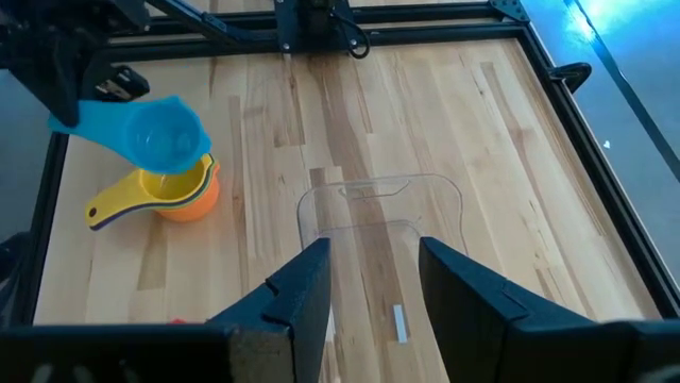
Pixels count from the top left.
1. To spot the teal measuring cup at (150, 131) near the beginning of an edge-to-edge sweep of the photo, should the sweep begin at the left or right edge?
left
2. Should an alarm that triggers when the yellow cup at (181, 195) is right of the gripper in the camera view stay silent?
yes
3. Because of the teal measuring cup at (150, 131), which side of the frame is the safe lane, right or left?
right
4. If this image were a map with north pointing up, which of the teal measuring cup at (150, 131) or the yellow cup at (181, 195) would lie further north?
the teal measuring cup
